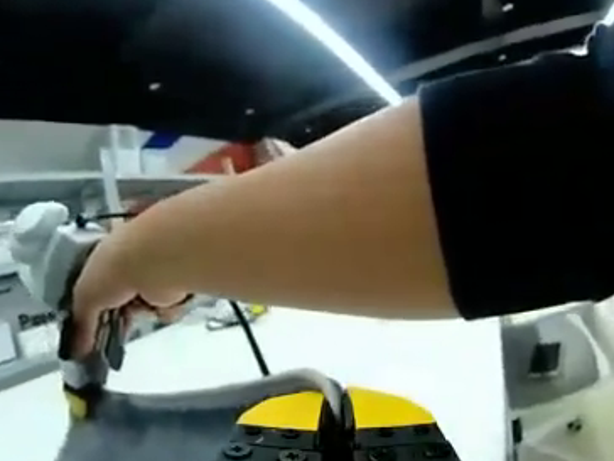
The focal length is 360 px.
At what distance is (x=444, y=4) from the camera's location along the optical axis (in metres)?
3.162

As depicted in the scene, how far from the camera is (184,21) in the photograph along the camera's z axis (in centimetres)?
240.2

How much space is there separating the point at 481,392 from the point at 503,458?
0.337 ft

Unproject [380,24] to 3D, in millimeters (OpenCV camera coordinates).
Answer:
(770, -2253, 3402)

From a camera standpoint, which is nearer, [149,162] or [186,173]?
[149,162]

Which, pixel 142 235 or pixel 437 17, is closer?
pixel 142 235

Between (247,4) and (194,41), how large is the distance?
56.0 centimetres

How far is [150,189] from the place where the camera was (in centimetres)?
308.4

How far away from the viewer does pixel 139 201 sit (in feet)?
10.757

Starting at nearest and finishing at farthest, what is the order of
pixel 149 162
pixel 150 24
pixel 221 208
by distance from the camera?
pixel 221 208
pixel 150 24
pixel 149 162

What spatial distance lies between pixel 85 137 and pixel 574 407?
4003 mm

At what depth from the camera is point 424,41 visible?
393.0cm

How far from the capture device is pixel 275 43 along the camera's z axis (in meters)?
3.188

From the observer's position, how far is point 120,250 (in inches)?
7.94

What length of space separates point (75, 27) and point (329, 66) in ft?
9.607

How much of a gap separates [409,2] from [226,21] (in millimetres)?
1874

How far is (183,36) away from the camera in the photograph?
101.02 inches

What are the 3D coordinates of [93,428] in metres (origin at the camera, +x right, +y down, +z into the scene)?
(-0.162, 0.146, 0.203)

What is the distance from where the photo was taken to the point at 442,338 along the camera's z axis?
0.449m

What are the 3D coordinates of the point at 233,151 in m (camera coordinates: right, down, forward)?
(-1.036, -1.107, 4.884)

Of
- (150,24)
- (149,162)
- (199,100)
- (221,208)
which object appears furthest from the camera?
(199,100)

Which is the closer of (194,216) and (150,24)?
(194,216)

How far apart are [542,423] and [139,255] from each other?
4.527 ft
